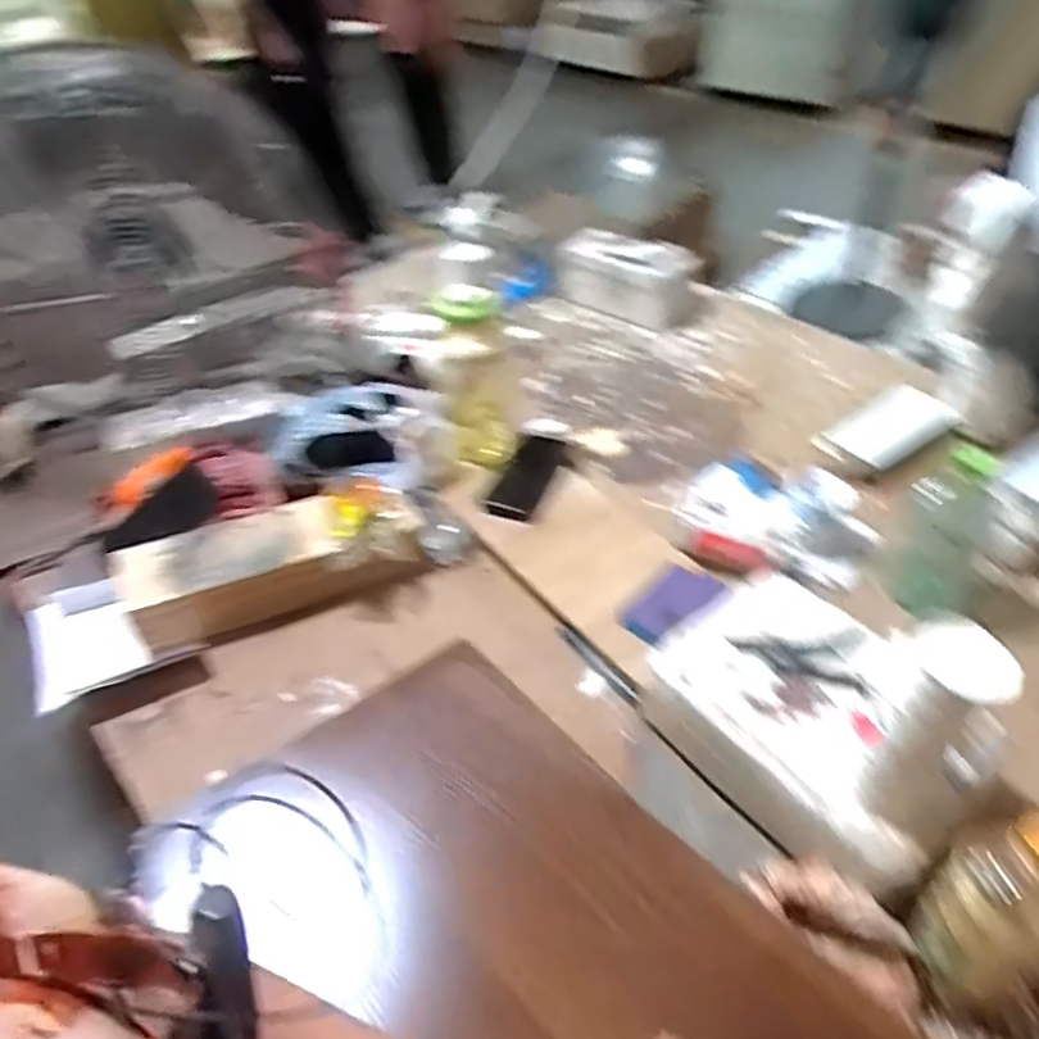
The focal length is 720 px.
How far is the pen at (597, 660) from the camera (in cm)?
78.4
